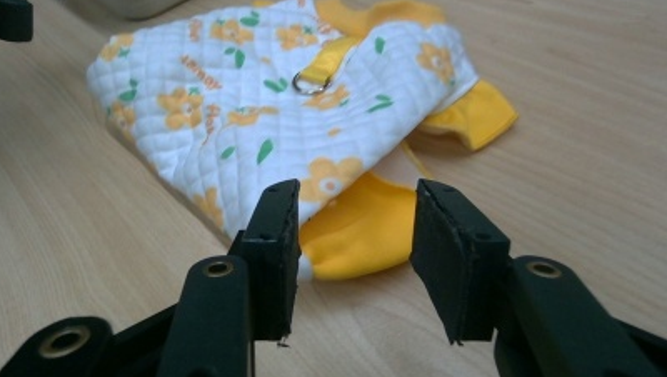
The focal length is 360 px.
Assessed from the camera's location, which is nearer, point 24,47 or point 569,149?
point 569,149

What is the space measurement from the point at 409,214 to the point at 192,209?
0.116 metres

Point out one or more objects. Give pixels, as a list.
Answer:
- metal ring (309, 84)

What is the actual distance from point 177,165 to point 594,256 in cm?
21.0

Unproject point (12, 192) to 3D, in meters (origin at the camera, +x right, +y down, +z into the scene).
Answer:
(-0.199, 0.003, 0.219)

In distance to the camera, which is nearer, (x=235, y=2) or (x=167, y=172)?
(x=167, y=172)

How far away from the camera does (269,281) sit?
74mm

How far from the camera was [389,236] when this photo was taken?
0.536 feet

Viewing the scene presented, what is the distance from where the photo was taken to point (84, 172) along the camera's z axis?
0.733 ft

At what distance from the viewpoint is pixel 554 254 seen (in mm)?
164

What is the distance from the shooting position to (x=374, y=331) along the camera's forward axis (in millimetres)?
152

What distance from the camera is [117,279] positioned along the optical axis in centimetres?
17.7

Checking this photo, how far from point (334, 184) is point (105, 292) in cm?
12.5

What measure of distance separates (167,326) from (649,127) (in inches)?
9.91

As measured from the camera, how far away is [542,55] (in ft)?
0.809

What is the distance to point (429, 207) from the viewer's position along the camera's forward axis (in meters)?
0.091

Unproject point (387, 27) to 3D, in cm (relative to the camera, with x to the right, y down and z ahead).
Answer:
(3.2, -9.5, 21.3)

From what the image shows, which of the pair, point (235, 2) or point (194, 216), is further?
point (235, 2)
